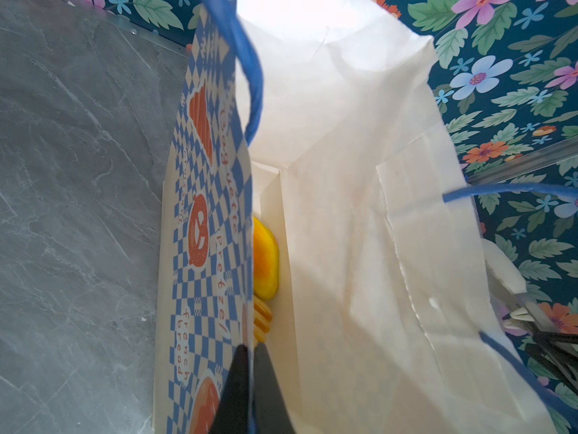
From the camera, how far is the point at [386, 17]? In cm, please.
14.5 centimeters
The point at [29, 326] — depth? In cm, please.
20.9 centimeters
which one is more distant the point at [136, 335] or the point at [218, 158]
the point at [136, 335]
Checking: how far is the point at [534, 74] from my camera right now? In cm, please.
50.3 centimeters
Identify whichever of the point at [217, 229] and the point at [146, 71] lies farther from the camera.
the point at [146, 71]
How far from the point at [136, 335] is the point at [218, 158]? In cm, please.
26.4 centimeters
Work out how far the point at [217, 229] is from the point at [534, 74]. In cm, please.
66.1 centimeters
